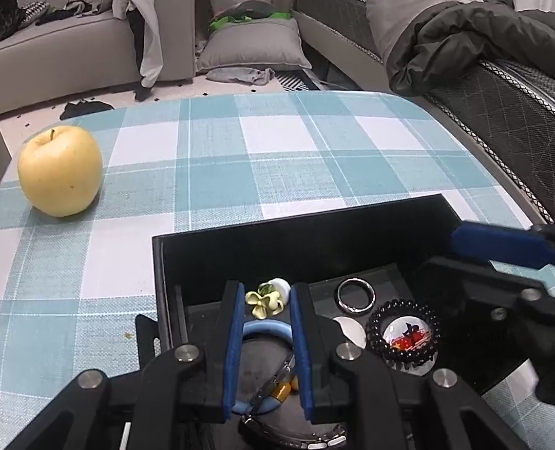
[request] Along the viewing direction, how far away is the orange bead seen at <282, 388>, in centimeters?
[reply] That's 15.5 centimeters.
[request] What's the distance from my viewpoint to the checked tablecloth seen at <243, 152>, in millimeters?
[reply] Depth: 310 millimeters.
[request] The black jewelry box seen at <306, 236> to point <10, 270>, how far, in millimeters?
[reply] Straight line: 234 millimeters.
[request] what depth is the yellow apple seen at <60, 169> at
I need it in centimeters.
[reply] 18.9 centimeters, roughly.
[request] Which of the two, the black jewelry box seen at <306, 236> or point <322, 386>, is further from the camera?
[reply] I'd go with the black jewelry box seen at <306, 236>.
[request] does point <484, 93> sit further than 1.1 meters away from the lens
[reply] no
